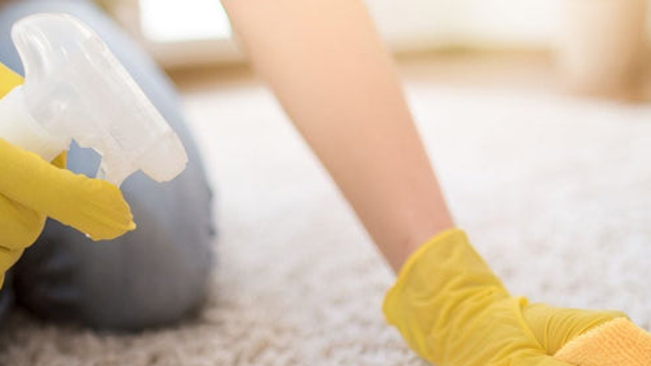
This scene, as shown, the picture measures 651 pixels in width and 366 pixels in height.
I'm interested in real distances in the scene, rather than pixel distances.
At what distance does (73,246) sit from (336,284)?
0.24m

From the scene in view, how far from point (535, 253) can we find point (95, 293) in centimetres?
42

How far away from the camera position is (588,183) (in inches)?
43.1

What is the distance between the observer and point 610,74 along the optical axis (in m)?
1.94

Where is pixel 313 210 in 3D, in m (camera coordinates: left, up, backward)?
(0.02, -0.04, -1.07)

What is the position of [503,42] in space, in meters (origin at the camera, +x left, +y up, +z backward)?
(-0.60, 0.47, -2.89)

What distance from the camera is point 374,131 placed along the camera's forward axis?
56cm

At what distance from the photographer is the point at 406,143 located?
1.84ft

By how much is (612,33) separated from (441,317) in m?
1.55

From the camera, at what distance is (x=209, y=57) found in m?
2.64

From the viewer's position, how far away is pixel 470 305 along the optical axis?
0.52 metres

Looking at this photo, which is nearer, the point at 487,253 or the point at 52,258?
the point at 52,258

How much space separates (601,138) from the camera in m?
1.37

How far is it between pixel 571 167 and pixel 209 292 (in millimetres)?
626

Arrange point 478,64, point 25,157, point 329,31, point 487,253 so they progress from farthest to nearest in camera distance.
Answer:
point 478,64
point 487,253
point 329,31
point 25,157

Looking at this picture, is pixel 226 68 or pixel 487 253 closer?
pixel 487 253

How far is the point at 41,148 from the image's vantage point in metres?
0.40

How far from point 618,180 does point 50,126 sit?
2.83ft

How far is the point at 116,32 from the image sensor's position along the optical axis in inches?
32.6

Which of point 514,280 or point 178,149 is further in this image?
point 514,280

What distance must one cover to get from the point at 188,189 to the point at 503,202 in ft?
1.46

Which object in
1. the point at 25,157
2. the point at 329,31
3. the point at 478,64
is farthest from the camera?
the point at 478,64

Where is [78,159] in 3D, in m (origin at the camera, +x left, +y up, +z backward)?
(0.20, 0.02, -0.67)
